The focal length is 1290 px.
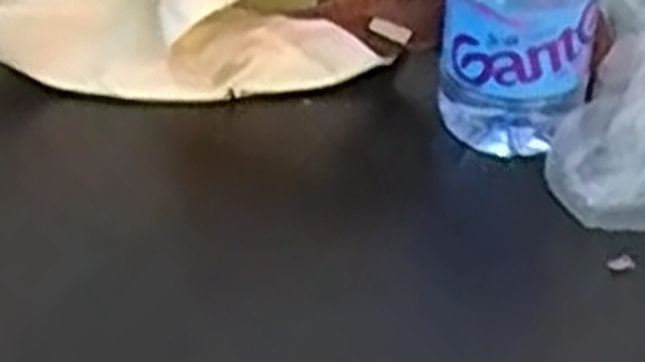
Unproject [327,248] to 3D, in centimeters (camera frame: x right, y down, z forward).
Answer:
(0.2, 3.2, 61.7)

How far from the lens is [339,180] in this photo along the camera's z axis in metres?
0.646

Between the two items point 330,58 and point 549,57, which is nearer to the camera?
point 549,57

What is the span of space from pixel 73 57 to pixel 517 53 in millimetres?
225

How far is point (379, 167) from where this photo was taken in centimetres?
64.8

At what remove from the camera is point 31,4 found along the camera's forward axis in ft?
2.118

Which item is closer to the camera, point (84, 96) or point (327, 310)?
point (327, 310)

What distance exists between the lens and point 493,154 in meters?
0.642

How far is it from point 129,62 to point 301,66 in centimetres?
9.0

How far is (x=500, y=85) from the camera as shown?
611 mm

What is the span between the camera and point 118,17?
65.5 centimetres

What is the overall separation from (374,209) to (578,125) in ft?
0.348

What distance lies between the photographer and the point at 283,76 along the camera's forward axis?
2.199 feet

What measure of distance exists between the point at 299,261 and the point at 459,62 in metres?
0.121

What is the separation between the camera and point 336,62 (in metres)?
0.683

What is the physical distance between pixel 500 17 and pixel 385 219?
11.1cm

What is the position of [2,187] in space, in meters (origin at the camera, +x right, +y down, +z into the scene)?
(-0.155, 0.003, 0.618)

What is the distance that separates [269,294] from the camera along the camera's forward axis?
593 millimetres

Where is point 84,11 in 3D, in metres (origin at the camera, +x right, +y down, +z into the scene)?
(-0.122, -0.087, 0.652)

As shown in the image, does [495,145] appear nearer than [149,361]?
No

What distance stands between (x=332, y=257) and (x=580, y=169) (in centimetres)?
12.2
